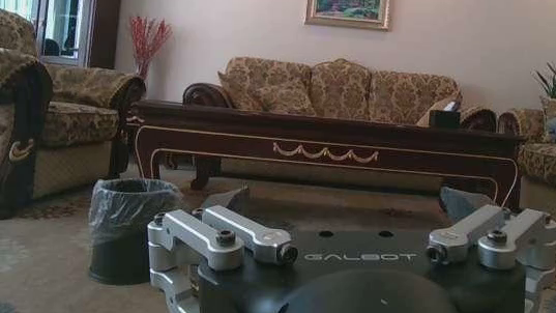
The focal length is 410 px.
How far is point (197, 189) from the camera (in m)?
2.459
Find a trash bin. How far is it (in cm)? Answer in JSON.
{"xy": [126, 229], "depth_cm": 114.1}
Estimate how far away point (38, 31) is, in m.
3.439
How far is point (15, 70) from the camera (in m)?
1.512
